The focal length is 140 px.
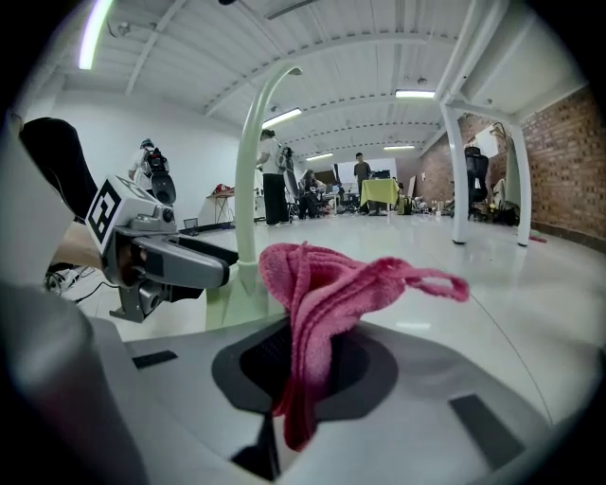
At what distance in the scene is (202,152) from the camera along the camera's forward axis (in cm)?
242.5

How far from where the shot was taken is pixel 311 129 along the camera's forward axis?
3.90 metres

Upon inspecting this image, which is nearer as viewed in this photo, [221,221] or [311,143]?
[221,221]

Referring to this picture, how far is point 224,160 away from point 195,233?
2116 millimetres

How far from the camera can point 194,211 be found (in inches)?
97.74

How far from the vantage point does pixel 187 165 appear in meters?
2.21

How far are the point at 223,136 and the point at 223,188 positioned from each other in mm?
1518

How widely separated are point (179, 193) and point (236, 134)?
2.32 metres

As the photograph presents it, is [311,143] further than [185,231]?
Yes

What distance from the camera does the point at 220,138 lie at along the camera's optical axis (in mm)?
2752

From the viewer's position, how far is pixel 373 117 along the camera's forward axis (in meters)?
3.15

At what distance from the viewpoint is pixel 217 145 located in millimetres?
2727

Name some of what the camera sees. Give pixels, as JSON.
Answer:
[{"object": "pink cloth", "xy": [322, 283]}]

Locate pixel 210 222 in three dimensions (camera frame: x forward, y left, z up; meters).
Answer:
(2.825, 2.129, 0.475)

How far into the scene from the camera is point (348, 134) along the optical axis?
13.790 feet

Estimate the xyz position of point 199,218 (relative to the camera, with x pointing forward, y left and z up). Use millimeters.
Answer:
(2593, 2261, 531)

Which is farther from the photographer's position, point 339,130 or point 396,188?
point 339,130

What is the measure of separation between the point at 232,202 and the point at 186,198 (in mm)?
1096
